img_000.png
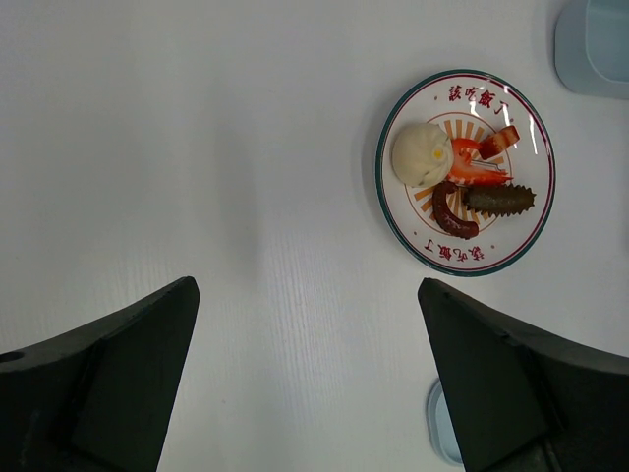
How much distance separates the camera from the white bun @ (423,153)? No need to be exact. 33 centimeters.
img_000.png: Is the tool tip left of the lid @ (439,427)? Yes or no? Yes.
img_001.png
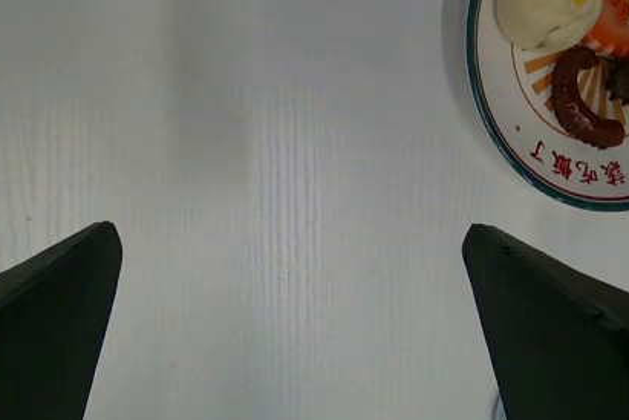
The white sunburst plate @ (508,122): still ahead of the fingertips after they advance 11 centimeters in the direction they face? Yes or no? Yes.
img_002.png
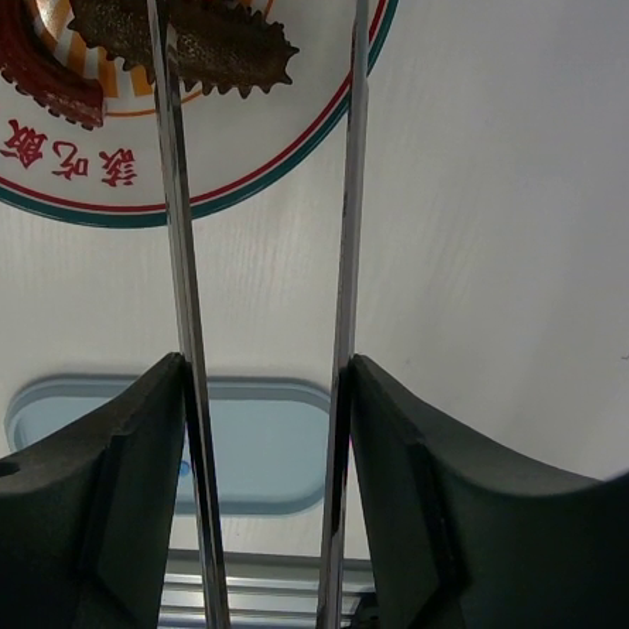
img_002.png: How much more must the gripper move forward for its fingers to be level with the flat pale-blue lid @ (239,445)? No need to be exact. 6 centimeters.
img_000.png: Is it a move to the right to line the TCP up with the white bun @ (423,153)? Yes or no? Yes.
